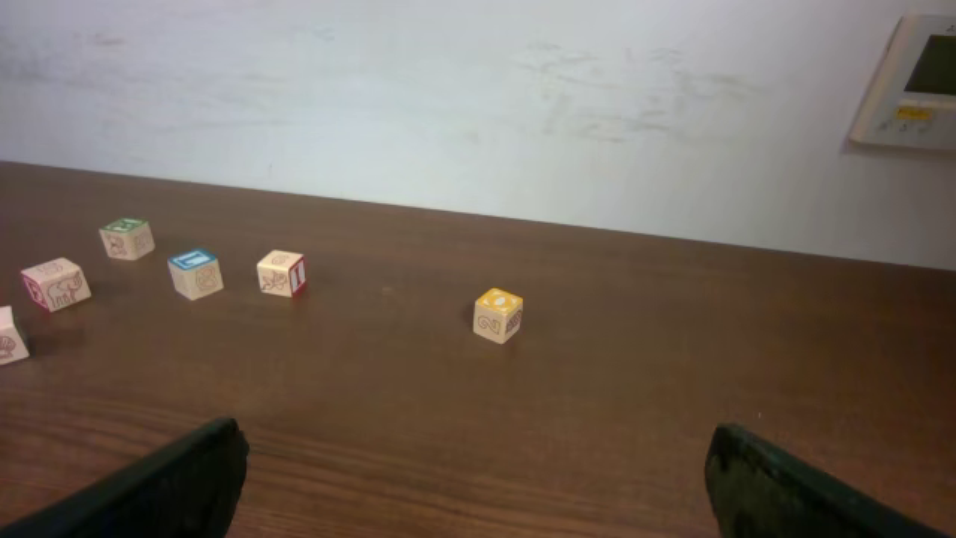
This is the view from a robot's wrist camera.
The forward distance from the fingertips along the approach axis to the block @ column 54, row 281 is 27.4cm.
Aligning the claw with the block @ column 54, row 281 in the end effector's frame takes 34.1cm to the left and 10.1cm down.
